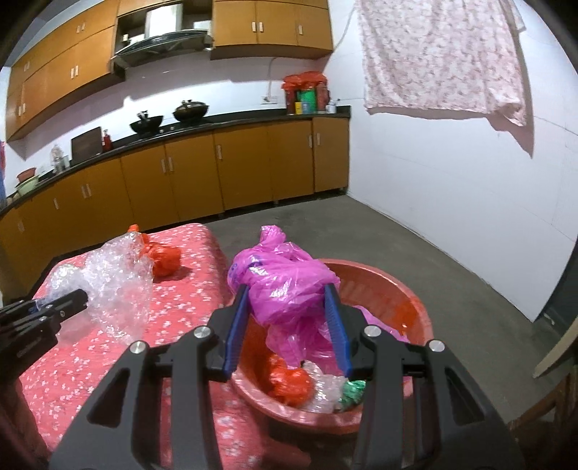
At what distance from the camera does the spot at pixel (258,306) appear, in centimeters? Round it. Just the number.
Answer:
11
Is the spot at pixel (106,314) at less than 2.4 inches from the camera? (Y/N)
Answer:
N.
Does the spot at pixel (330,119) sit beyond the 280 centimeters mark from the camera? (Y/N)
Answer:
N.
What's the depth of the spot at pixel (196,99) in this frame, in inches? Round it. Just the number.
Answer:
65
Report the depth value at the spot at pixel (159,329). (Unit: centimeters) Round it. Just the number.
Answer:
25
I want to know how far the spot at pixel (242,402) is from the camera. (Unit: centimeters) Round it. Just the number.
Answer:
18
